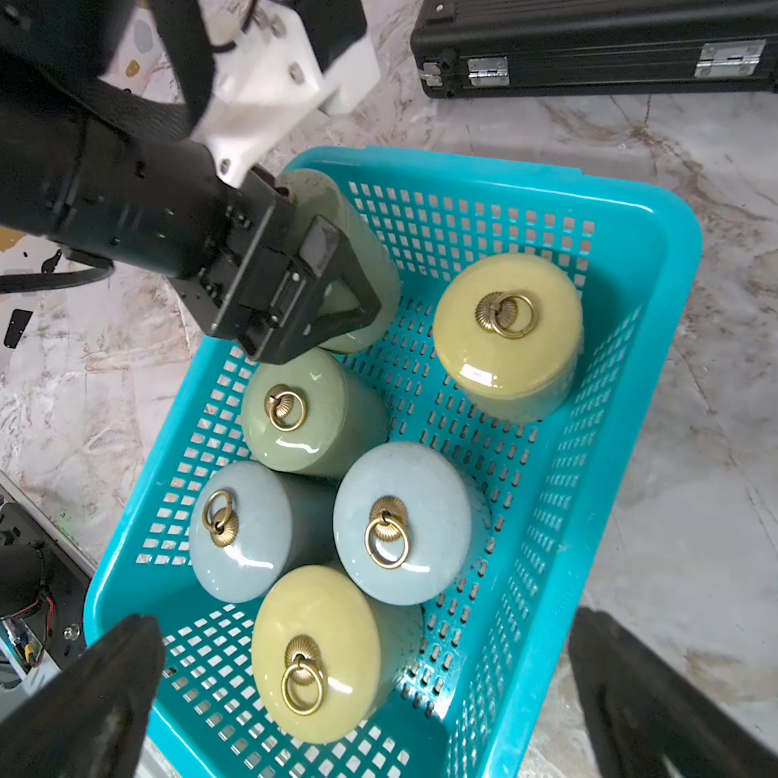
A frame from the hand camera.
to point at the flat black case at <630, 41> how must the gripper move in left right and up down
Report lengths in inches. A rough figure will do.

7 inches to the right and 6 inches up in the gripper frame.

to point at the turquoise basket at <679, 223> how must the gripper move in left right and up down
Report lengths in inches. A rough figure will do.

6 inches to the right and 2 inches up in the gripper frame.

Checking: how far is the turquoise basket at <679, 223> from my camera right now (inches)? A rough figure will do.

Its depth is about 8 inches.

